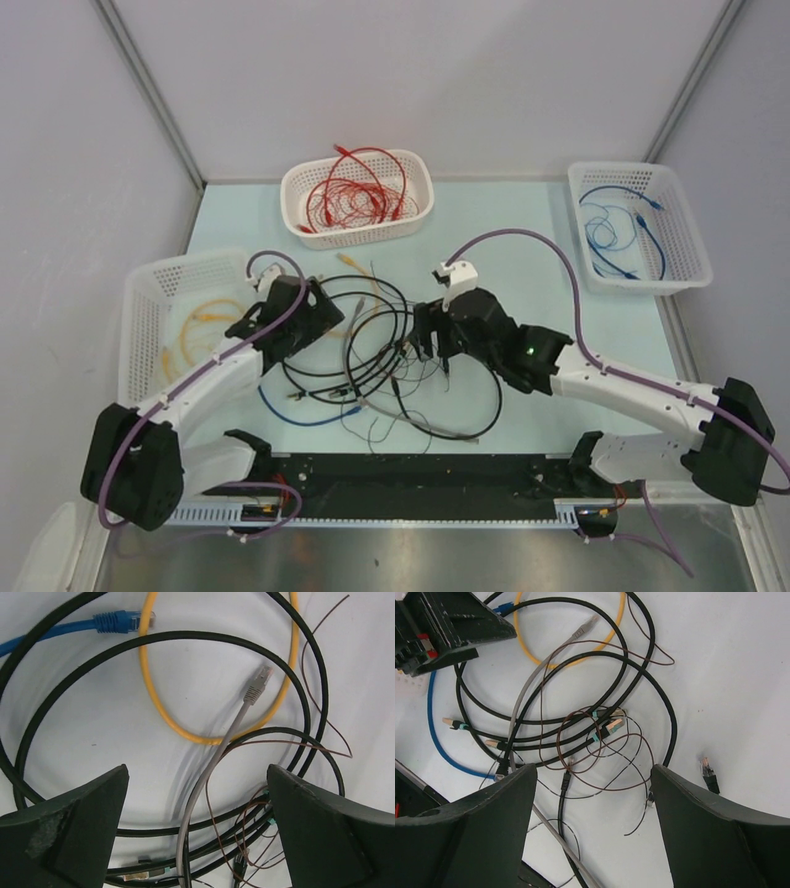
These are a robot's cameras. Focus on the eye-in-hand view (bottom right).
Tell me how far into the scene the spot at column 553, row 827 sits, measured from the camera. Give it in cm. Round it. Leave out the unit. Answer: 32
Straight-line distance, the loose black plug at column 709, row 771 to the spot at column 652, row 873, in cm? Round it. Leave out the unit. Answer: 14
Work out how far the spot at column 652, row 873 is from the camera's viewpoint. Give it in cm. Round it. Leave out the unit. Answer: 28
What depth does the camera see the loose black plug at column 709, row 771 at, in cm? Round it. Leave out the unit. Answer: 27
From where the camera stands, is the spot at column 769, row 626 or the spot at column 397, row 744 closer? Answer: spot at column 769, row 626
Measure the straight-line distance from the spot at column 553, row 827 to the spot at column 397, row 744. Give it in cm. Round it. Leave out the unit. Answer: 31
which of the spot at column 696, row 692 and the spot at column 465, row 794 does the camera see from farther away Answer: spot at column 465, row 794
